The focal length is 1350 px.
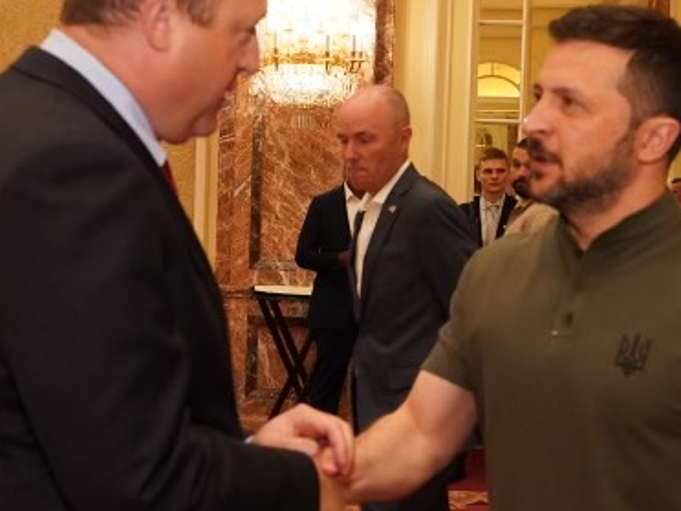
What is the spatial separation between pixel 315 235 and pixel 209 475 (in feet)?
18.3

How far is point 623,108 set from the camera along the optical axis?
179cm

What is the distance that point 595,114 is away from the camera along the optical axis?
1799 millimetres

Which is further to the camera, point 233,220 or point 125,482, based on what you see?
point 233,220

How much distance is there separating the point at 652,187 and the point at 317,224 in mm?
5154

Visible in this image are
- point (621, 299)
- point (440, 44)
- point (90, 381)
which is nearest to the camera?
point (90, 381)

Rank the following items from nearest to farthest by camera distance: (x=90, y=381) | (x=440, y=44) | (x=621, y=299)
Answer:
1. (x=90, y=381)
2. (x=621, y=299)
3. (x=440, y=44)

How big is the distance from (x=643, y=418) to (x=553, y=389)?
0.12m

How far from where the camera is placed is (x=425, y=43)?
8093mm

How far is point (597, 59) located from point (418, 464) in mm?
656

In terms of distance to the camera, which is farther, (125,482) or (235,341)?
(235,341)

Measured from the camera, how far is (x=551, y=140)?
1.82 meters

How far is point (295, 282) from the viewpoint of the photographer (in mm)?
7965

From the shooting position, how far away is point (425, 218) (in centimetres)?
341

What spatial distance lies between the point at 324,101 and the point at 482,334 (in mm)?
6220

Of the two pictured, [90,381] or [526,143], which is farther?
[526,143]

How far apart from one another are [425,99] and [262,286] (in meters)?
1.47

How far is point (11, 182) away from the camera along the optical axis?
52.4 inches

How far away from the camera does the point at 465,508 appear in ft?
21.6

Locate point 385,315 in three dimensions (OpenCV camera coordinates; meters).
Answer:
(0.11, 0.15, 3.41)

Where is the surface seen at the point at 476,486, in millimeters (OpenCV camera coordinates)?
(722, 1221, 7109)

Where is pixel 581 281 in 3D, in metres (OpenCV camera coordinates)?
(0.32, 0.03, 1.78)

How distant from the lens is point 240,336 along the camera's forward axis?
8.11m
